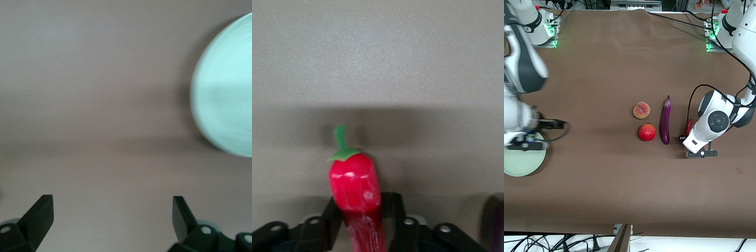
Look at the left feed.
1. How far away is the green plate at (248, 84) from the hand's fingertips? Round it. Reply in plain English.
Straight-line range from the fingertips to the green plate at (248, 84): 11 in.
